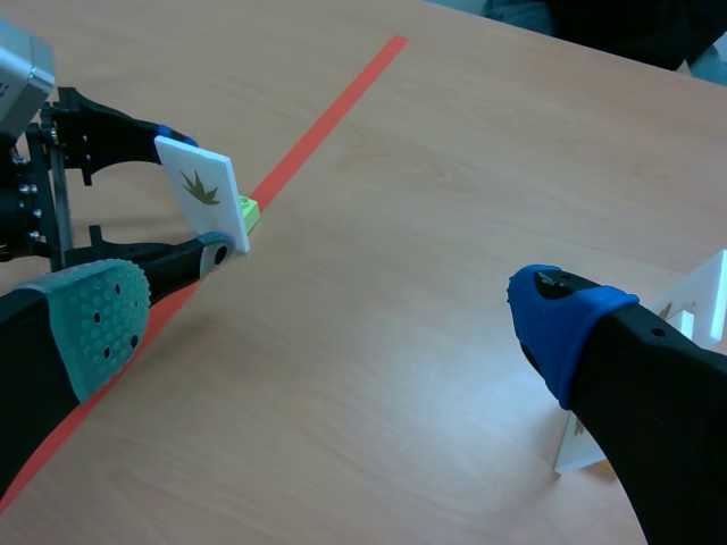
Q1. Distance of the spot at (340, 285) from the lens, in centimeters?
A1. 35.1 centimeters

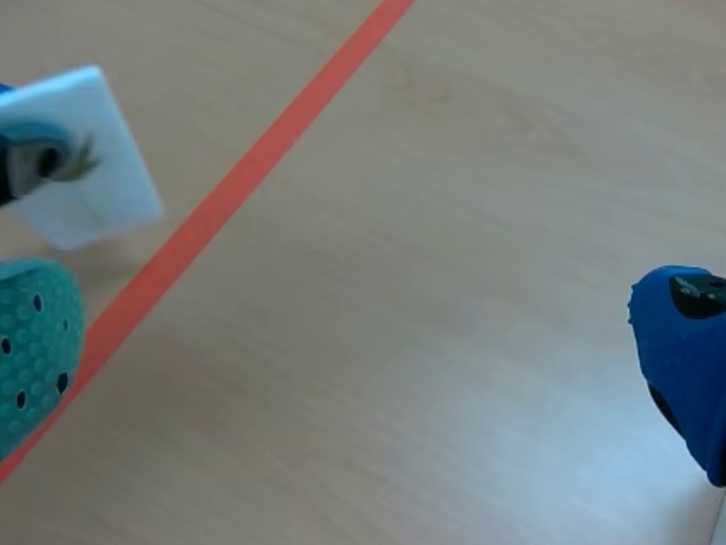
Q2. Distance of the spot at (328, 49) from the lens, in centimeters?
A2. 45.9 centimeters

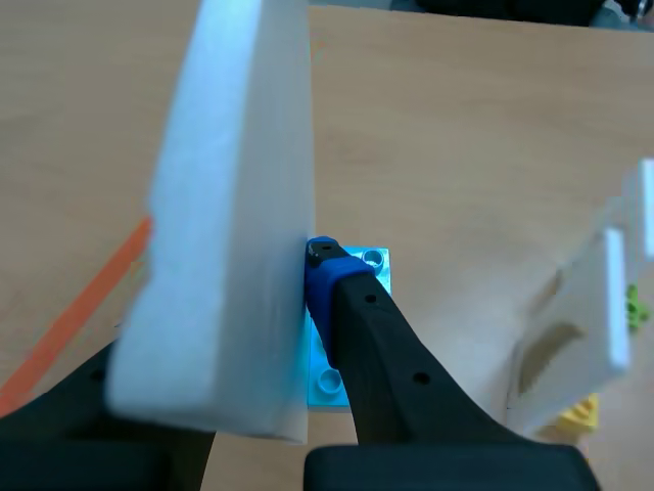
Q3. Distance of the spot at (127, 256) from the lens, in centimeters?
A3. 32.0 centimeters

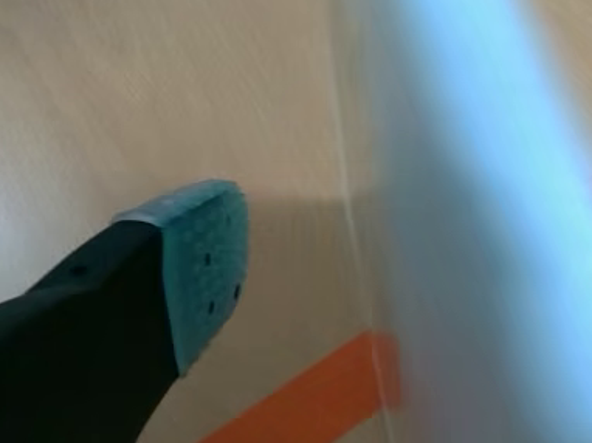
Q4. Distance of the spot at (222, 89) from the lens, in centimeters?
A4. 22.9 centimeters

